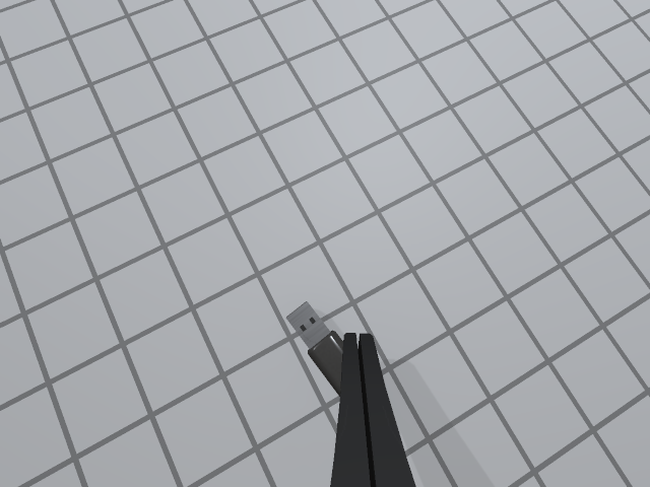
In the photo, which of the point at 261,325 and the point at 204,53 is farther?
the point at 204,53

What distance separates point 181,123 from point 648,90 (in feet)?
0.603

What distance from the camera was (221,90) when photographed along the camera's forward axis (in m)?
0.126

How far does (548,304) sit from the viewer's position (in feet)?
0.370

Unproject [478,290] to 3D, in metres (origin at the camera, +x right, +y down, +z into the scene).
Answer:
(0.052, 0.016, 0.113)

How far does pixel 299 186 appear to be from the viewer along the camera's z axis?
119mm

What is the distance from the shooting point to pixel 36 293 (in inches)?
4.21

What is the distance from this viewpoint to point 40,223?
0.112 meters

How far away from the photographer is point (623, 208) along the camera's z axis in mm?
122

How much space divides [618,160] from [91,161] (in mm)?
193

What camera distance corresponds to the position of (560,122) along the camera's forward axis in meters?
0.129

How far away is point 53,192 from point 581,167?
190 mm

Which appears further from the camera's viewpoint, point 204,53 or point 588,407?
point 204,53

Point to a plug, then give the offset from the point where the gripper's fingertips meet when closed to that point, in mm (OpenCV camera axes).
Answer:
(319,343), offset (-11, 2, 3)

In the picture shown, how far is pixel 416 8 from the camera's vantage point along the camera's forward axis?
13.9 cm

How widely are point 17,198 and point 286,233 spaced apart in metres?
0.092

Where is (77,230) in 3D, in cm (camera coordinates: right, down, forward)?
(-8.3, -0.4, 11.2)

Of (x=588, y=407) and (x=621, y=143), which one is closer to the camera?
(x=588, y=407)
